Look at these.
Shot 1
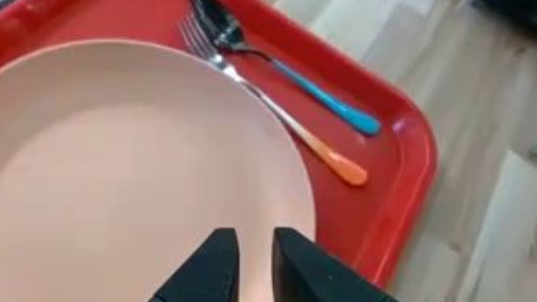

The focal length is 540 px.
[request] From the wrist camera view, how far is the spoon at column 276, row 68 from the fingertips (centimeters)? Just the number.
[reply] 39.2
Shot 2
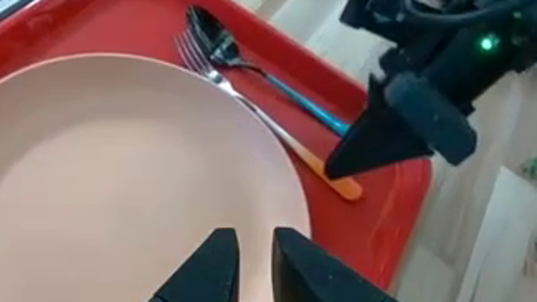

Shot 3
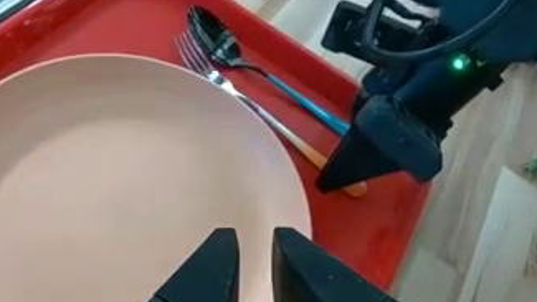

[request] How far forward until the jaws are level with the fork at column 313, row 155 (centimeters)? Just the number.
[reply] 32.9
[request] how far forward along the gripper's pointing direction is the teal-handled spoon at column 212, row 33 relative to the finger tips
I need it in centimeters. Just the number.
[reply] 39.0
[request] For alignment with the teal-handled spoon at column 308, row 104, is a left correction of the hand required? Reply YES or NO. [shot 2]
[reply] NO
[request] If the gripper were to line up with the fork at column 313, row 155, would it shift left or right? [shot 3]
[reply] right
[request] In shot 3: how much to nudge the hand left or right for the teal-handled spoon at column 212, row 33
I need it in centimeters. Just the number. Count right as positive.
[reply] -1.1
